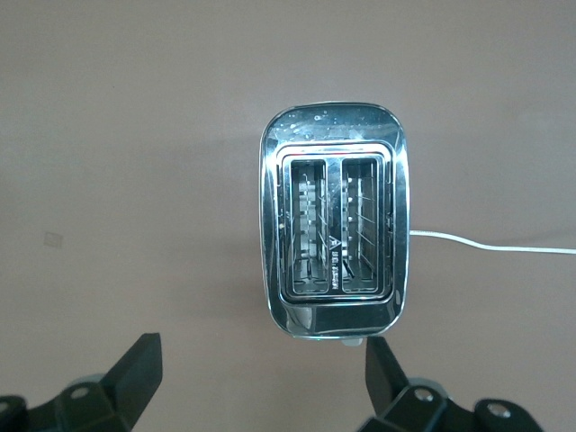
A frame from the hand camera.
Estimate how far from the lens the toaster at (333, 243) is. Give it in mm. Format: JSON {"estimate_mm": 360}
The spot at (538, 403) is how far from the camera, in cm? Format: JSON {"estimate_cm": 56.4}
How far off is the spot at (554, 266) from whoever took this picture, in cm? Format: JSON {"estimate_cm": 54.0}
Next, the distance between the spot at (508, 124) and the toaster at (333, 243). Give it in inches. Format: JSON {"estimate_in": 14.4}
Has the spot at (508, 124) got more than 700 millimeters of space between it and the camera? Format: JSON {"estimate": false}
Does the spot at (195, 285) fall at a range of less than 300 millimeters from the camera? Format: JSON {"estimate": false}
